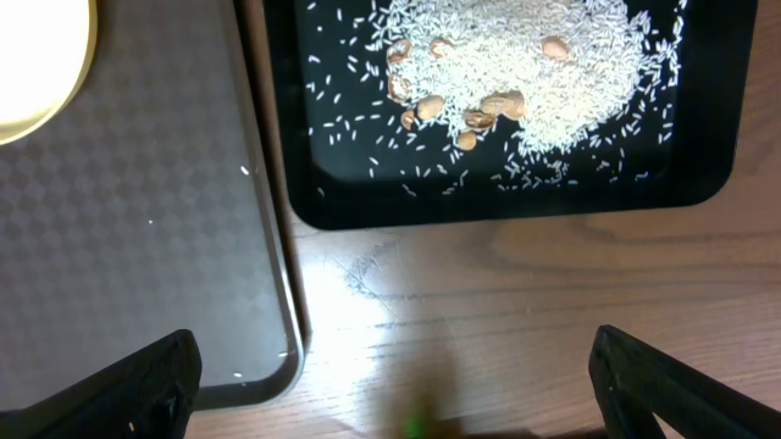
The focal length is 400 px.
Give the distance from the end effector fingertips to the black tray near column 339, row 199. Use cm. 19.4
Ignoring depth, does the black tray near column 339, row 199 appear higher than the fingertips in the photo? yes
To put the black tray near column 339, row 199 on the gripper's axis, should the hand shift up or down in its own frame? down
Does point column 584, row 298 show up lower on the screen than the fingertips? no
